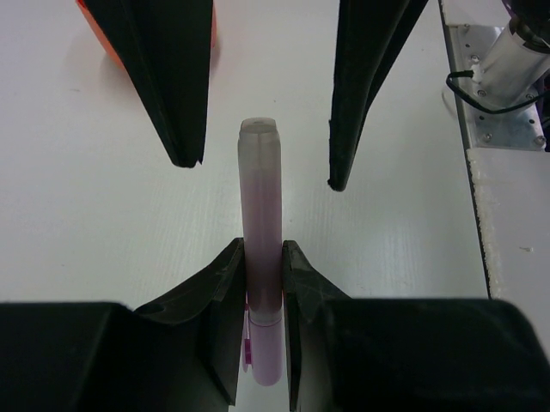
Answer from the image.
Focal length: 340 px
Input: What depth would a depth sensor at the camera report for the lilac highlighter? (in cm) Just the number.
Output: 10.7
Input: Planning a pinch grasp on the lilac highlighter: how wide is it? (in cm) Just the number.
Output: 1.3
